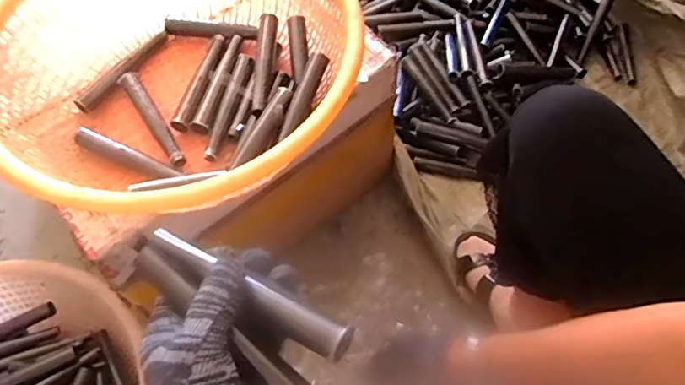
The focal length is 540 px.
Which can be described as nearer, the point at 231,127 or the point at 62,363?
the point at 231,127

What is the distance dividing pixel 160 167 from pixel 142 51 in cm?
17.9

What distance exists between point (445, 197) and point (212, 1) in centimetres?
48.5

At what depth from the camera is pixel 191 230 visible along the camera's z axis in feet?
2.064

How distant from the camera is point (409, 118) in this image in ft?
3.165

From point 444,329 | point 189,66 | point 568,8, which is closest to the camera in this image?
point 189,66

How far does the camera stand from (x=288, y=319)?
1.038 ft

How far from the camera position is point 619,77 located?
1.036 m

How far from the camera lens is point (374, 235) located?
0.878m

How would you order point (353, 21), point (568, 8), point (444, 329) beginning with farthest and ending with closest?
point (568, 8) → point (444, 329) → point (353, 21)

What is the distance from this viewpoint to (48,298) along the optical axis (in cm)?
79.5

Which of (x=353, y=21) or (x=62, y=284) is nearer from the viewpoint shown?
(x=353, y=21)

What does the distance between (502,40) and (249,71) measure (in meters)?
0.581

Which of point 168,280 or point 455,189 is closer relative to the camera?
point 168,280

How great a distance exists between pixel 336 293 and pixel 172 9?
458 millimetres

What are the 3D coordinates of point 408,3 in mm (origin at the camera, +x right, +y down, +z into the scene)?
(131, -374, 1070)

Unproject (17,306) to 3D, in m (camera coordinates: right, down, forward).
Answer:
(-0.479, 0.167, 0.796)

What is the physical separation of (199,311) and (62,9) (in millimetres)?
539

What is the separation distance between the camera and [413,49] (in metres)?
0.992

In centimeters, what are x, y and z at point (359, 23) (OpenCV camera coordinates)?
(1.8, -17.8, 56.8)

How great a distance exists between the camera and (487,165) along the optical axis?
59.9 centimetres

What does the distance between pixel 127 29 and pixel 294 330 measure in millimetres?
552

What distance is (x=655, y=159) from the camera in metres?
0.473
